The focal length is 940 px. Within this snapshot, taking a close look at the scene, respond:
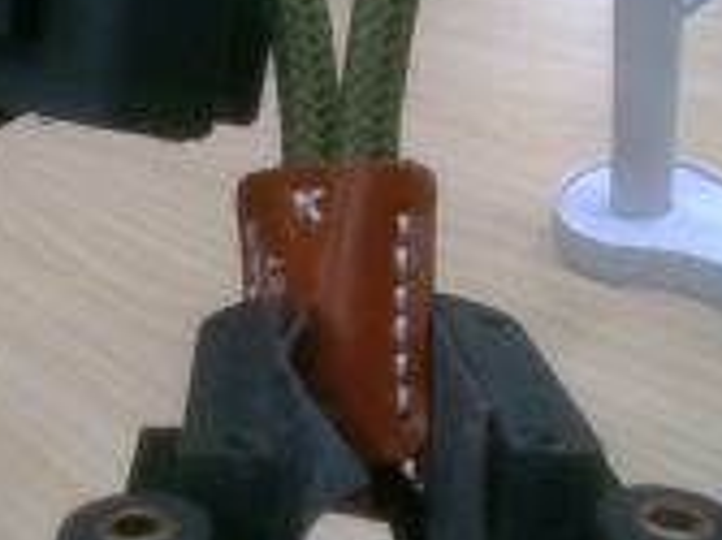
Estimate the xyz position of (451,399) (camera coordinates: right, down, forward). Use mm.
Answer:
(8, 12, 85)

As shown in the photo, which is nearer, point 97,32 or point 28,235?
point 97,32

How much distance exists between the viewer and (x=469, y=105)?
0.43 meters

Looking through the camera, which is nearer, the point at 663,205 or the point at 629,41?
the point at 629,41

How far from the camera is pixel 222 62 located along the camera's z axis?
97 millimetres

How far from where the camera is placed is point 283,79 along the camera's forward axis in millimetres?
92

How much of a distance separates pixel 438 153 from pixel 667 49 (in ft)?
0.41

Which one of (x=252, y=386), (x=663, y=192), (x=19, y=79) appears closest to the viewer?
(x=252, y=386)

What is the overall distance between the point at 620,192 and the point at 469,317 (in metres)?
0.25

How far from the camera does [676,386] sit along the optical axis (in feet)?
0.93

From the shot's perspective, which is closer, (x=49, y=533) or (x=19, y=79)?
(x=19, y=79)

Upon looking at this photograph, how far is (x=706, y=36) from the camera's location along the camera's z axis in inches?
17.81

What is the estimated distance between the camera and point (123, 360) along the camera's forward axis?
0.32 meters

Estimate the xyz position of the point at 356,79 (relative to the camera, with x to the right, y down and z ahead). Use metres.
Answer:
(-0.001, -0.017, 0.087)

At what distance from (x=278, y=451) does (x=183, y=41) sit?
5.0 centimetres

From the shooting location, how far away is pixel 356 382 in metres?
0.09

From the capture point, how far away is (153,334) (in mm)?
332

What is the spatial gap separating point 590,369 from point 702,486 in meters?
0.05

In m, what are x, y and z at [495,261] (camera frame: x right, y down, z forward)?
(0.046, -0.003, 0.340)

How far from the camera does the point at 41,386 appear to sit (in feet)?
1.04

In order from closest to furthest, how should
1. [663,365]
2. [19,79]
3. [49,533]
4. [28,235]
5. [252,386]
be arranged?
1. [252,386]
2. [19,79]
3. [49,533]
4. [663,365]
5. [28,235]

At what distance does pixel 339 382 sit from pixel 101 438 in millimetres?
227

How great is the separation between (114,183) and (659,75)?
0.779 ft
